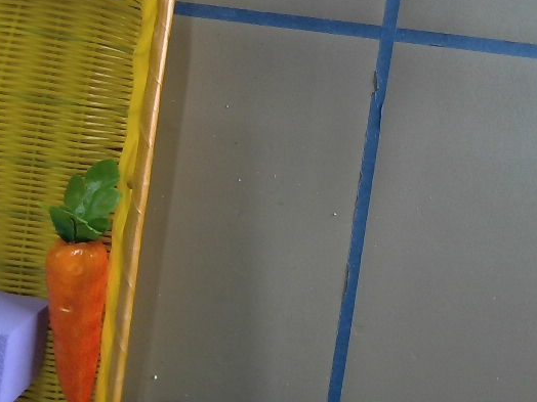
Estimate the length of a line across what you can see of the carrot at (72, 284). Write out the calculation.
Real size ~ 15.8 cm
Opposite edges: (60, 381), (87, 171)
Size in pixels = sqrt((87 - 60)**2 + (381 - 171)**2) = 212 px
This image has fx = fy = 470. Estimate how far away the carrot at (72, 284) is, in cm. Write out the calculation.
Depth = focal length * real size / size in pixels = 470 * 15.8 / 212 = 35.0 cm
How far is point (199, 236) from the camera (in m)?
0.37
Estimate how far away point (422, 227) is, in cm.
35.9
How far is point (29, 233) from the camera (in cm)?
36.5
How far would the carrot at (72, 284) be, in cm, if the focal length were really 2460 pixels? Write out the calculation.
Depth = focal length * real size / size in pixels = 2460 * 15.8 / 212 = 183.3 cm
